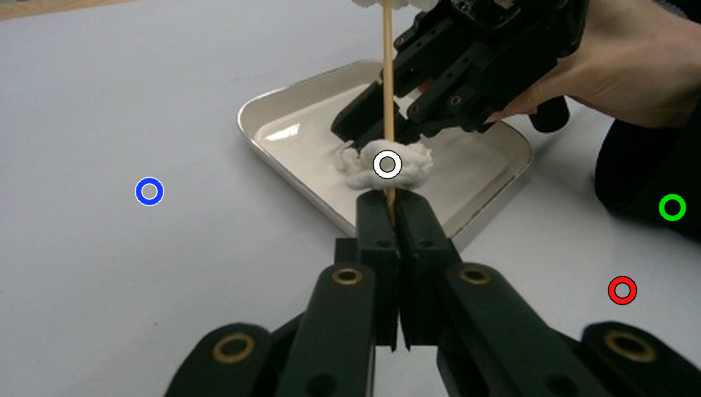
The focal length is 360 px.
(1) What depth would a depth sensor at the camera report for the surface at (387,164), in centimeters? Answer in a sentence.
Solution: The surface at (387,164) is at a depth of 9.4 centimetres.
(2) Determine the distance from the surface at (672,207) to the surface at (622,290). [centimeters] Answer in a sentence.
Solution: The distance of the surface at (672,207) from the surface at (622,290) is about 6.5 centimetres.
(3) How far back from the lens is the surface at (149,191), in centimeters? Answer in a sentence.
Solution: The surface at (149,191) has a depth from the camera of 19.3 centimetres.
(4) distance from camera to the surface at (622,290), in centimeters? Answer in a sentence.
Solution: The camera sees the surface at (622,290) at a depth of 18.8 centimetres.
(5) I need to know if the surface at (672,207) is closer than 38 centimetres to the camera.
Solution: Yes
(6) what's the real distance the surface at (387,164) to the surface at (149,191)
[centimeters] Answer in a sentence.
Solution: The distance separating the surface at (387,164) and the surface at (149,191) is roughly 15.4 centimetres.
